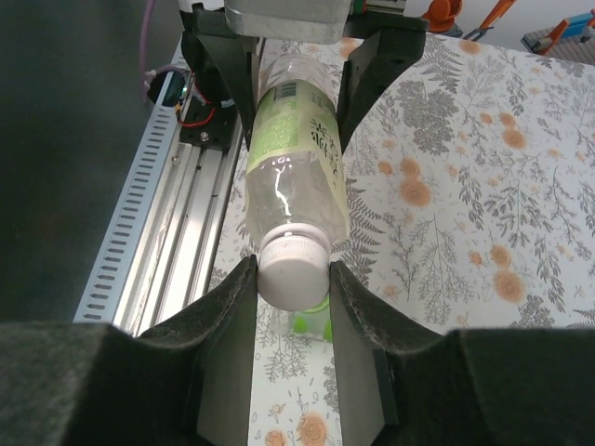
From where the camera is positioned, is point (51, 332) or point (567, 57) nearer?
point (51, 332)

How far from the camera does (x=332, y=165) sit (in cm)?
17.8

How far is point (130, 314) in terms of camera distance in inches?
15.77

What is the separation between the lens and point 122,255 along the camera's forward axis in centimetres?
42.7

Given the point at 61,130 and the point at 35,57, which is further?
the point at 35,57

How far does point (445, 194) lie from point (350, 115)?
34.8cm

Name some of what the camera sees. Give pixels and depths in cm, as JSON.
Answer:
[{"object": "white cap", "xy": [295, 266], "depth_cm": 13.8}, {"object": "pale yellow-green label", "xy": [296, 139], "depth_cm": 17.4}]

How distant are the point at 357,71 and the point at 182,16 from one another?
1.023 ft

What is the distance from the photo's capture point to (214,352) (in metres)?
0.06

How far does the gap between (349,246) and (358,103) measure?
27.2 centimetres

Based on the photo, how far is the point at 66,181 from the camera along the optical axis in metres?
0.46

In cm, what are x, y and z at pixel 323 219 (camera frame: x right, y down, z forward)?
(1.1, -0.1, 16.3)

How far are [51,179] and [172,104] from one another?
0.19 m

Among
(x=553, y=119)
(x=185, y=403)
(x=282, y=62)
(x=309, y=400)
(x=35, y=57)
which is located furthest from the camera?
(x=553, y=119)

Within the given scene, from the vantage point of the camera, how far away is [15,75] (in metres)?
0.52

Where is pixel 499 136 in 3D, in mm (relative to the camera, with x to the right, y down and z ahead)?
(327, -140, 593)

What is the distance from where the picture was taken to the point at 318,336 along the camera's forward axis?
0.38 meters

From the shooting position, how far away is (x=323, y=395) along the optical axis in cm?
39.0
